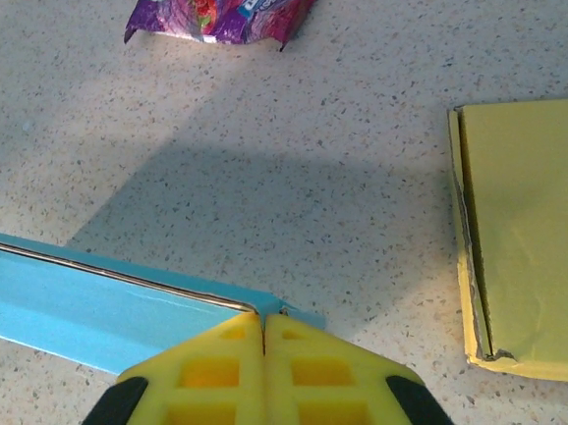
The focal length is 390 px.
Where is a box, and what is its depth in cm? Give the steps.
Position in the image: (512, 147)
Edges: (511, 103), (511, 372)
Size in the image = 372 - 103 = 269 px
Real size ≈ 13.8 cm
Depth = focal length * real size / size in the image = 390 * 13.8 / 269 = 20.0 cm
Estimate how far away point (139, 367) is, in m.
0.07
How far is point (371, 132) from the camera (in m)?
0.26
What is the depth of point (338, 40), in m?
0.29
